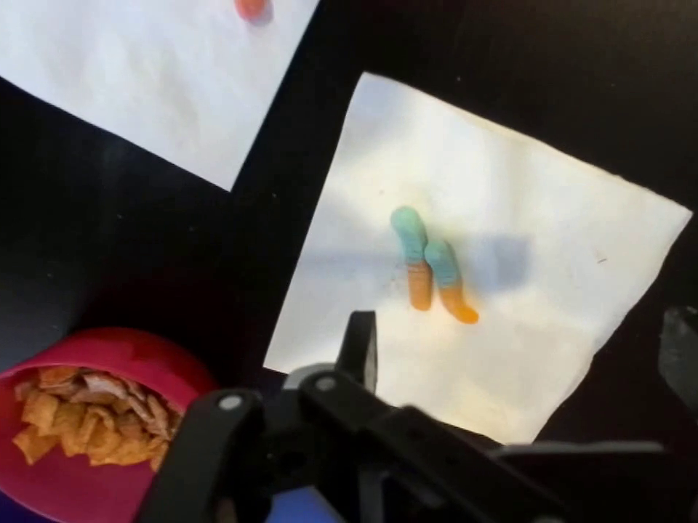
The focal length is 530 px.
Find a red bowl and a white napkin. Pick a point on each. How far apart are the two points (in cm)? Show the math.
Red bowl: at (75, 492), depth ≈ 29.9 cm
White napkin: at (560, 233), depth ≈ 25.6 cm
Difference in the image plane ≈ 29.7 cm
Depth difference = 29.9 - 25.6 = 4.3 cm
Distance = √(difference in the image plane² + depth difference²) = √(29.7² + 4.3²) = 30.0 cm
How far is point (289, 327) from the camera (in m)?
0.283
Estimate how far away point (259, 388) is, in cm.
30.4
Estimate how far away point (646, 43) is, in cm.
21.6
